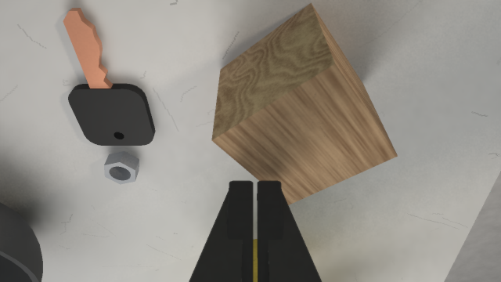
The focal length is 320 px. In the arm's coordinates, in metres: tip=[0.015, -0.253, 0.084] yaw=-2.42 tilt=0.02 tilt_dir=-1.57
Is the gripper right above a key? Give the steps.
Key: pixel (103, 97)
Going straight down, the gripper lands at: (253, 104)
Error right in the image ≈ -0.053 m
Error up in the image ≈ 0.007 m
Image right, in the arm's axes = (cos(yaw), sin(yaw)) = (cos(-2.42), sin(-2.42)) = (-0.751, -0.661)
Image up, in the arm's axes = (-sin(yaw), cos(yaw)) = (0.661, -0.751)
Move = error right × image right + error up × image up = -0.053 × (-0.751, -0.661) + 0.007 × (0.661, -0.751) = (0.044, 0.030) m
Goal = tip + move = (0.015, -0.253) + (0.044, 0.030) = (0.059, -0.223) m
Length of the move = √(0.044² + 0.030²) = 0.053 m
Lined up (within 0.02 m)? 0.053 ≥ 0.02, so no
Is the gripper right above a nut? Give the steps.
Nut: pixel (119, 171)
Going straight down, the gripper lands at: (253, 104)
Error right in the image ≈ -0.059 m
Error up in the image ≈ -0.034 m
Image right, in the arm's axes = (cos(yaw), sin(yaw)) = (cos(-2.42), sin(-2.42)) = (-0.751, -0.661)
Image up, in the arm's axes = (-sin(yaw), cos(yaw)) = (0.661, -0.751)
Move = error right × image right + error up × image up = -0.059 × (-0.751, -0.661) + (-0.034) × (0.661, -0.751) = (0.022, 0.065) m
Goal = tip + move = (0.015, -0.253) + (0.022, 0.065) = (0.037, -0.188) m
Length of the move = √(0.022² + 0.065²) = 0.069 m
Lined up (within 0.02 m)? 0.069 ≥ 0.02, so no
